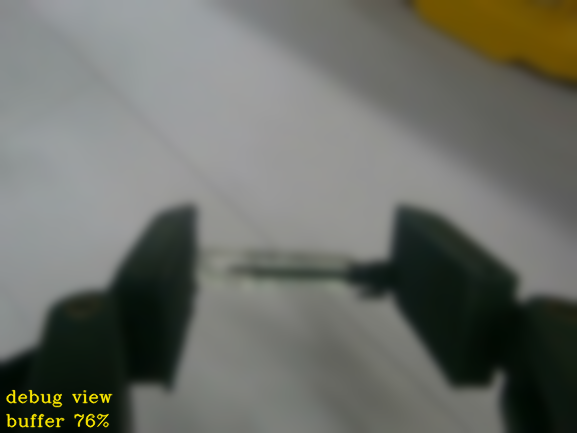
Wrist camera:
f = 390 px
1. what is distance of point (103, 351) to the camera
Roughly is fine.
5cm
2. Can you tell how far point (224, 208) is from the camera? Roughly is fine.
17cm
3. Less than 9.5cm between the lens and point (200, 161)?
no
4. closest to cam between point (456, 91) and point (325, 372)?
point (325, 372)
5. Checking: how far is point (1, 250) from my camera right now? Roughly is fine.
16cm
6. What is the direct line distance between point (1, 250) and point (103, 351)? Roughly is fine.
14cm
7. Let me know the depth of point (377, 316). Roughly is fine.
15cm
